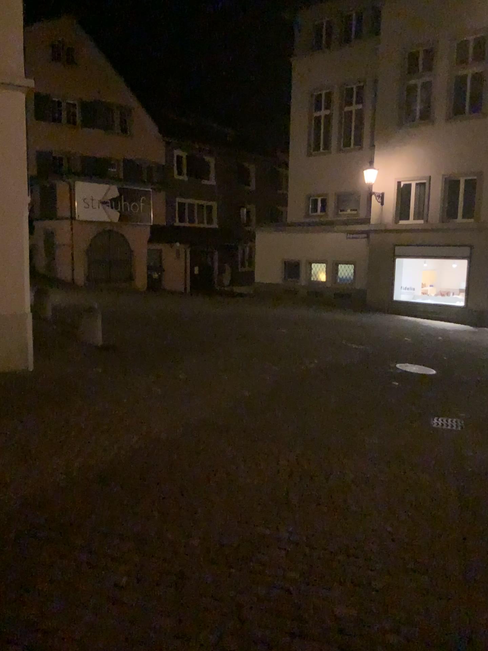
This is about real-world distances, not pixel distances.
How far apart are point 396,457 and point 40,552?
322 centimetres

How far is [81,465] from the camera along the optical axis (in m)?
4.13

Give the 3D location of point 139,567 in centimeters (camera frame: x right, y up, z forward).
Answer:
(-54, -129, 281)

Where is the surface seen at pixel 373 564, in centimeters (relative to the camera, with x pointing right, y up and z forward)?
(74, -139, 306)

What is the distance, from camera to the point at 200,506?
3629 millimetres

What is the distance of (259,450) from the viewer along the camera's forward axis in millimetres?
4801

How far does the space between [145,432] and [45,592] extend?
2458 mm

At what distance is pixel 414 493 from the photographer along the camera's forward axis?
13.7 ft

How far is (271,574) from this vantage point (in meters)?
2.86

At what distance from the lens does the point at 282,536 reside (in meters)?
3.31

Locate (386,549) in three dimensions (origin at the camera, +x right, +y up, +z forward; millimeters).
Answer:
(862, -1387, 3252)

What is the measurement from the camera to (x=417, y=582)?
115 inches

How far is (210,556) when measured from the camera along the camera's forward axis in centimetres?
299

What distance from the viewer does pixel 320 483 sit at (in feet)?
13.8
